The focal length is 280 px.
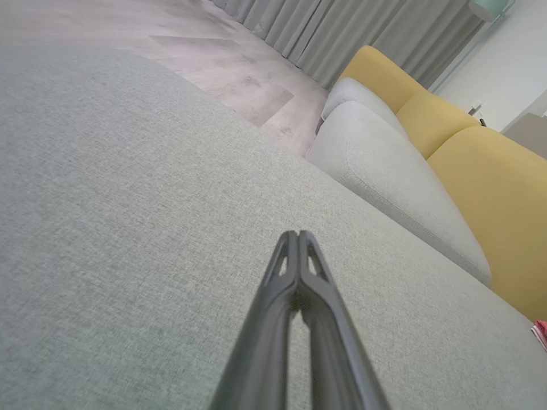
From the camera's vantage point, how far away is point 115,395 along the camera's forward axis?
11.7 centimetres

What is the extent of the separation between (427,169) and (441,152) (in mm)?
527

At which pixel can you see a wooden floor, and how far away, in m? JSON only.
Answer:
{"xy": [249, 86], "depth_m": 1.794}

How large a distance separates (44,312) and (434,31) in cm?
385.7

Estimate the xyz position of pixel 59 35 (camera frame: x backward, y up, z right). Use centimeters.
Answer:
(-101.5, 59.5, -74.9)

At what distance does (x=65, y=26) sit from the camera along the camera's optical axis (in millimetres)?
1080

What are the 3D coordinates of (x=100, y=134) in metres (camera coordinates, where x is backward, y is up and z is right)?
(-0.223, 0.054, -0.132)

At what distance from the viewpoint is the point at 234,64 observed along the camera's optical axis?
194.8cm

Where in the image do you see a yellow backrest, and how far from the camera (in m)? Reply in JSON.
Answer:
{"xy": [529, 227], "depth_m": 0.741}

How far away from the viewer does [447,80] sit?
2791 mm

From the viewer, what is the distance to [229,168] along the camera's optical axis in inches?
10.83

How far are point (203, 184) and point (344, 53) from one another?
3.56m

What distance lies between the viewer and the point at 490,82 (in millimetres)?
1994

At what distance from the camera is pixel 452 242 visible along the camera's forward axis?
26.25 inches

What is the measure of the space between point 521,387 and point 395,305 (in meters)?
0.19

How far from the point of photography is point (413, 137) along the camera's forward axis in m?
1.85

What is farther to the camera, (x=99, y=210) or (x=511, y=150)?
(x=511, y=150)

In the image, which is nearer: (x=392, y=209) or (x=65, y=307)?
(x=65, y=307)
